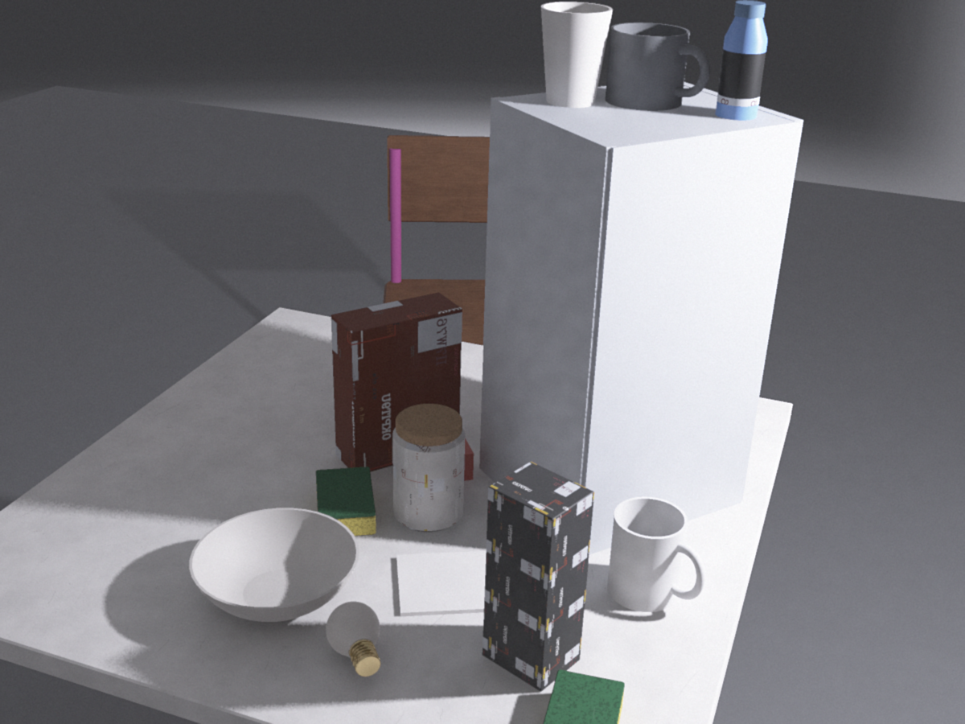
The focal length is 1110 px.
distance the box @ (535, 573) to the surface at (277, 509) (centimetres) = 37
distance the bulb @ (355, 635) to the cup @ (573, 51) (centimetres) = 64
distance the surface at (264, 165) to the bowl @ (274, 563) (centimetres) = 443
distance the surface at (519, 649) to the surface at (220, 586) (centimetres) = 34
